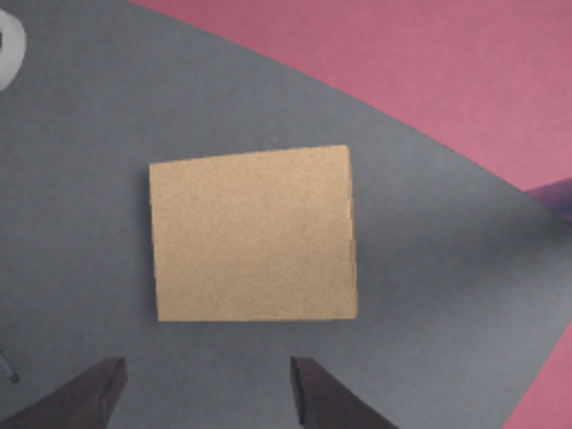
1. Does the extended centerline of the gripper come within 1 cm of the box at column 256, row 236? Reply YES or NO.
NO
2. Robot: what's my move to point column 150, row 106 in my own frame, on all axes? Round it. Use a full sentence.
Your fingertips get to point column 150, row 106 if you move the hand 8 cm left, 11 cm up and 37 cm forward.
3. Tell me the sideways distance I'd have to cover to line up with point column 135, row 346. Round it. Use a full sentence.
Compared with the fingertips, point column 135, row 346 sits off to the side by 10 cm left.
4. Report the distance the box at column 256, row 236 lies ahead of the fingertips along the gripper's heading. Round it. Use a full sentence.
Counting only the direction the gripper points, the box at column 256, row 236 is ahead of the jaw tips by 28 cm.
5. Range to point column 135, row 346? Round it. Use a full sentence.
The depth of point column 135, row 346 is 53 cm.
